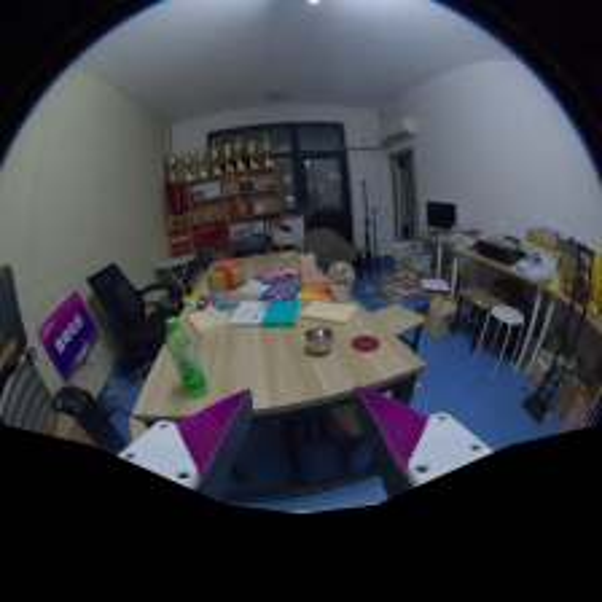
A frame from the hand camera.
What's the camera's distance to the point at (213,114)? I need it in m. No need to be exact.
roughly 2.71 meters
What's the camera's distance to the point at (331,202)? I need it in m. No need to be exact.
roughly 3.78 meters
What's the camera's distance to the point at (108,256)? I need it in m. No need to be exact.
roughly 1.59 meters
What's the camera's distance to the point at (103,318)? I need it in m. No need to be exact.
roughly 1.45 meters
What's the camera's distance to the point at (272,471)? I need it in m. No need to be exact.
roughly 0.90 meters
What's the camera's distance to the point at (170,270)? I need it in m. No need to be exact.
roughly 2.74 meters
